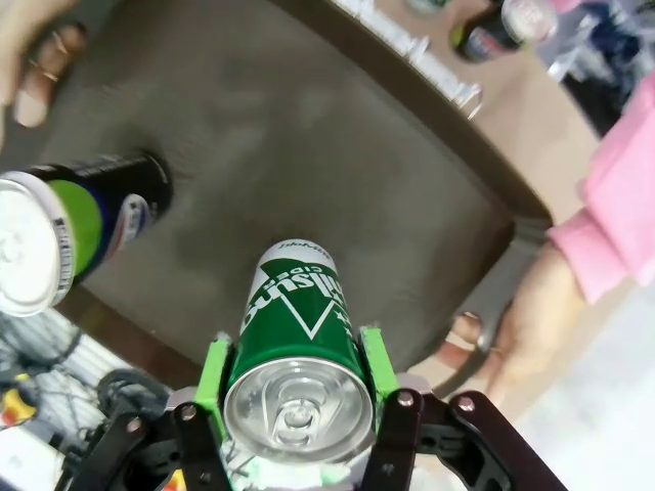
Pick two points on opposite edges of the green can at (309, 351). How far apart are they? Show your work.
Real span: about 4.3 cm
Edge pixels: (235, 351), (358, 351)
Apparent span = 358 - 235 = 123 px
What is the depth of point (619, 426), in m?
1.025
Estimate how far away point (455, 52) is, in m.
0.375
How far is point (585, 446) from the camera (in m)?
1.175
